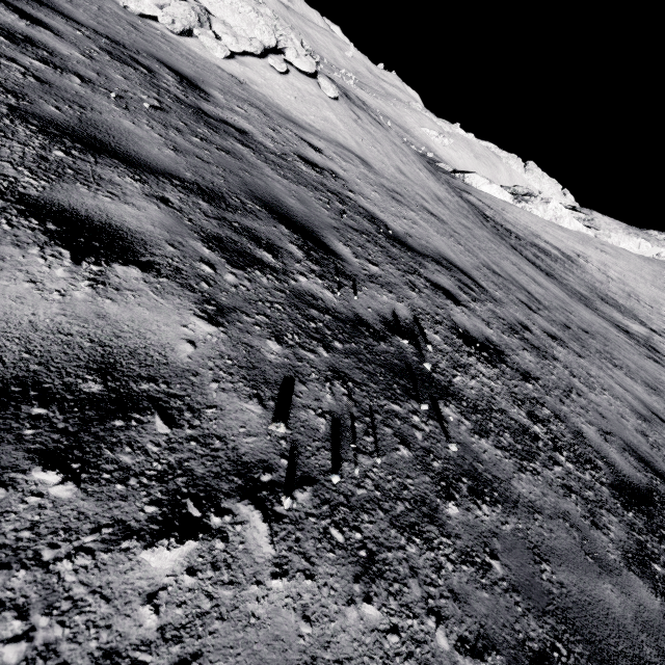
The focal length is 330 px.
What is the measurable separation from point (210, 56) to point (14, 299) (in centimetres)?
923

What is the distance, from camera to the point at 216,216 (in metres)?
2.56

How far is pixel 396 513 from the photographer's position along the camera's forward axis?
1429 mm

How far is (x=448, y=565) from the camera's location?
4.54ft

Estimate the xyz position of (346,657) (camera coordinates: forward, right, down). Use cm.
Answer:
(94, 4, 92)

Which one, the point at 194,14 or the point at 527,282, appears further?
the point at 527,282

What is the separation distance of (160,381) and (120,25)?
760cm

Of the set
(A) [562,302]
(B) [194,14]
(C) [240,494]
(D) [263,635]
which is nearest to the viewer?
(D) [263,635]

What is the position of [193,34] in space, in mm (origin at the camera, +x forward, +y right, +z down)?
(7887, -3290, -7061)

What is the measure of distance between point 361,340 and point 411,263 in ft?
8.61

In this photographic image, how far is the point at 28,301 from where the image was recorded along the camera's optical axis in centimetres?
127

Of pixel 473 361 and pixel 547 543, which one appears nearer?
pixel 547 543

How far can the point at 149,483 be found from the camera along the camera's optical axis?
1021mm

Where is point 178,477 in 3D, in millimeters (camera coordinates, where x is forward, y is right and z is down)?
(1071, -497, 467)

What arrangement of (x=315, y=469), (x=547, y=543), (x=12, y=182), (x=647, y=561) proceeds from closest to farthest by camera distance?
(x=315, y=469) < (x=12, y=182) < (x=547, y=543) < (x=647, y=561)

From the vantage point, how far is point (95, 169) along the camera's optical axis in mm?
2143

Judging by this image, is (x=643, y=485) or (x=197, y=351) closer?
(x=197, y=351)

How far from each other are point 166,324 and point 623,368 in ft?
38.1

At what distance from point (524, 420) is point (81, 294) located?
3531mm

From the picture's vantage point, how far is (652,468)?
4430 millimetres

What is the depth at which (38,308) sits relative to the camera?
1.27m

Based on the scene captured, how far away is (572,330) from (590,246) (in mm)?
24432

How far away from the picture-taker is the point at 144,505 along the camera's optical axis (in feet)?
3.20
